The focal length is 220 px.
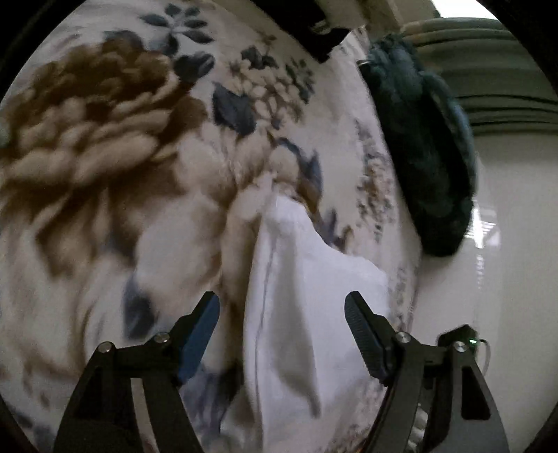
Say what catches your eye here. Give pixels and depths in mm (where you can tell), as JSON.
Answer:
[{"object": "pale floor", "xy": [506, 227]}, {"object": "white garment", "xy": [307, 314]}, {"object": "dark teal fuzzy cloth", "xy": [425, 146], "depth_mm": 408}]

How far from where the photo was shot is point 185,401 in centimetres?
10.6

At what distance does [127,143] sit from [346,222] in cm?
26.8

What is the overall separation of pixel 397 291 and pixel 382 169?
30.8 cm

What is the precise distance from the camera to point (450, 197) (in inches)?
18.88

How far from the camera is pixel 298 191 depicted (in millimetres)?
209

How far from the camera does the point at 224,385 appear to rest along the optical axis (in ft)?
0.43

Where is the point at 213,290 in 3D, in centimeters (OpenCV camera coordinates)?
(-4.6, 3.6, 13.4)

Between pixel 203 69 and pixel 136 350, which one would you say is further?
pixel 203 69

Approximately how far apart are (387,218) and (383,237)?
2.13 inches

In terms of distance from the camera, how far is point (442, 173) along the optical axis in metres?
0.43

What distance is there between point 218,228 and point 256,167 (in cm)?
6.2

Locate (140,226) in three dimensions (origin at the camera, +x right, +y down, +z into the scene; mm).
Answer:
(-78, -6, 100)

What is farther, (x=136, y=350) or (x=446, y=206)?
(x=446, y=206)

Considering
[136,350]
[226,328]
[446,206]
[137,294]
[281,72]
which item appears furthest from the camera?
[446,206]

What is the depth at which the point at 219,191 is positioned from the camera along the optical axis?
14.1cm

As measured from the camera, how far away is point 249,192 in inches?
6.35

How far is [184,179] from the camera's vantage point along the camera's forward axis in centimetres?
12.1
